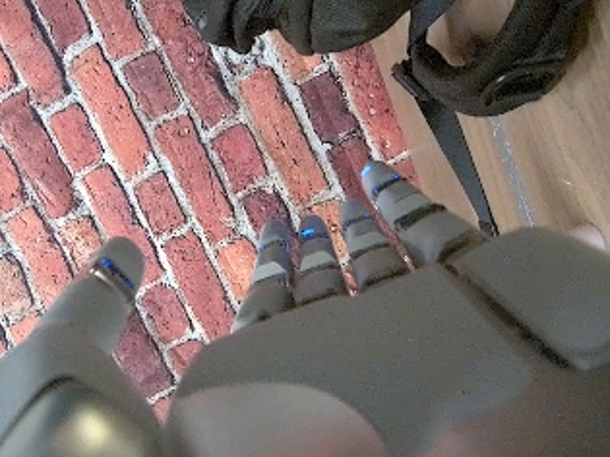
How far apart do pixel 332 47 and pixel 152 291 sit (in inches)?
20.51

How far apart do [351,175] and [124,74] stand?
1.167 ft

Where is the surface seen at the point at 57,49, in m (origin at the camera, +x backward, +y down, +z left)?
(-0.572, -0.240, 0.362)

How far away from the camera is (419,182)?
24.72 inches

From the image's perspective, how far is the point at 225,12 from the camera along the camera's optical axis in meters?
0.241

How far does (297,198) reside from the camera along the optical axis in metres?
0.635

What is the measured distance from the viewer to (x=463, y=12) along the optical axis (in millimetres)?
322

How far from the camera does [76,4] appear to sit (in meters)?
0.562

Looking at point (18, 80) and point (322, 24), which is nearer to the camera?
point (322, 24)

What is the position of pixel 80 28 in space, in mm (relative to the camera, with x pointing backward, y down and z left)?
(-568, -266, 324)

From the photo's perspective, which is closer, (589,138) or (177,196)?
(589,138)

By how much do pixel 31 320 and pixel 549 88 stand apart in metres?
0.709

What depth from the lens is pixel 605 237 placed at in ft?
0.905

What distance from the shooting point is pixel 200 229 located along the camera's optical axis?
2.080 feet

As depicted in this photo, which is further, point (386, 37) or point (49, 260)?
point (49, 260)

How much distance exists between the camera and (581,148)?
26.2cm

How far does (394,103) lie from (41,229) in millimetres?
547

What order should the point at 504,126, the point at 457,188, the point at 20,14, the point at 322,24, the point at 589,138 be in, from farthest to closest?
the point at 20,14
the point at 457,188
the point at 504,126
the point at 589,138
the point at 322,24

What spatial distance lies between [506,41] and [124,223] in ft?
1.849

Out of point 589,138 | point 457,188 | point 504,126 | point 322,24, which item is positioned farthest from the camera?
point 457,188

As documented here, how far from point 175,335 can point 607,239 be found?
0.559 meters

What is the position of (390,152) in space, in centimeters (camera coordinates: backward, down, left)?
(-63.0, -10.2, -11.8)

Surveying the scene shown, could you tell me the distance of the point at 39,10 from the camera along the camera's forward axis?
56.1 cm
